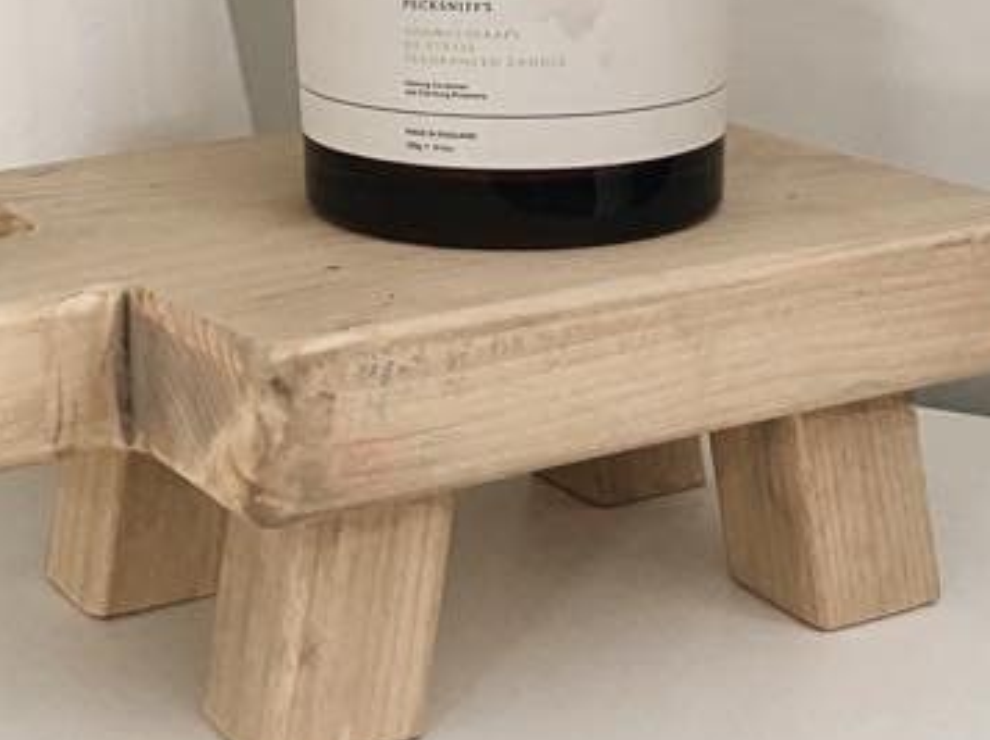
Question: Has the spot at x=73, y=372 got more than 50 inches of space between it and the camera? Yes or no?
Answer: No.

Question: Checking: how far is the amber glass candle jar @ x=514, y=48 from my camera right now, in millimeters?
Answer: 792 millimeters.

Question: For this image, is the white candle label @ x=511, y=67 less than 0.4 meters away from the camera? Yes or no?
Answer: No.

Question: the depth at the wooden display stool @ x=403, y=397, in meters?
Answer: 0.733 meters.

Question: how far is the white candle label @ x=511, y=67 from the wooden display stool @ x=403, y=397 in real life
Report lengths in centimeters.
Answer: 9.4 centimeters.

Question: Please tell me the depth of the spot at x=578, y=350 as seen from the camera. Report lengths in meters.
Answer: 0.751 meters.

